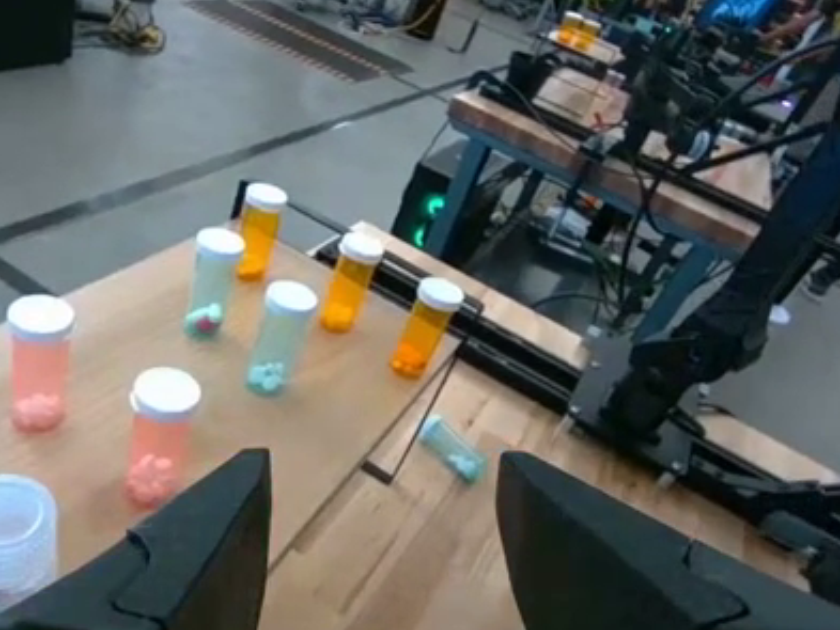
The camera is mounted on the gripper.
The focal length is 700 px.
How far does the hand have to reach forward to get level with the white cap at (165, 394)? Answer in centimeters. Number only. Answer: 16
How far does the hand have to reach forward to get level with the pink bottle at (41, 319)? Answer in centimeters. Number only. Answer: 18
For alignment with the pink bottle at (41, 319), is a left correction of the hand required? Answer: yes
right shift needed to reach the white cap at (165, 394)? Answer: no
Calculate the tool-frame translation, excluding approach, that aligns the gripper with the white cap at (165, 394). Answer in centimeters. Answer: 8 to the left; 5 down
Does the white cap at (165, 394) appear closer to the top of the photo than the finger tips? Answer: yes
